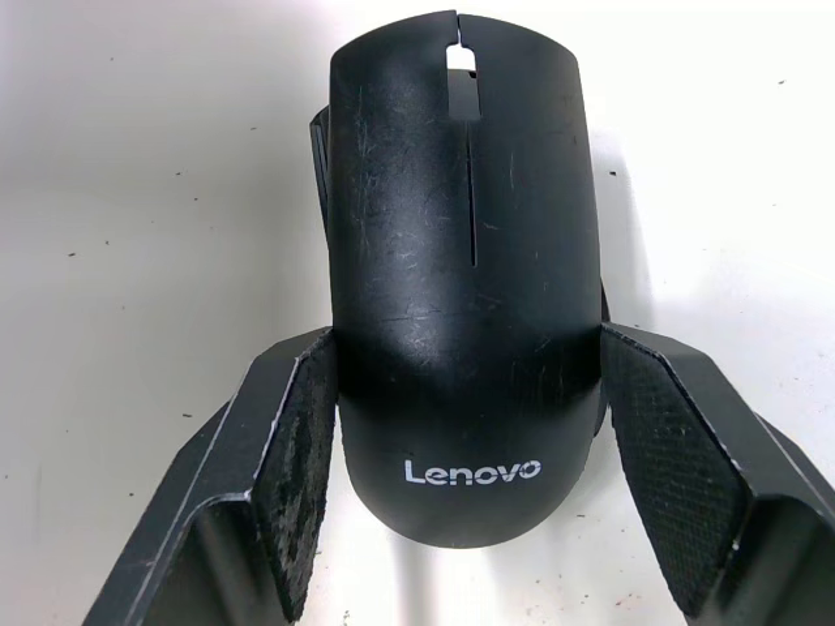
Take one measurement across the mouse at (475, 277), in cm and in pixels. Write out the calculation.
Physical size ≈ 5.3 cm
Edge pixels: (332, 292), (599, 265)
Size in pixels = √((599 - 332)² + (292 - 265)²) = 268 px
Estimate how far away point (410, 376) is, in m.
0.088
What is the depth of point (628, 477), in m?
0.089
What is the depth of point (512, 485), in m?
0.088
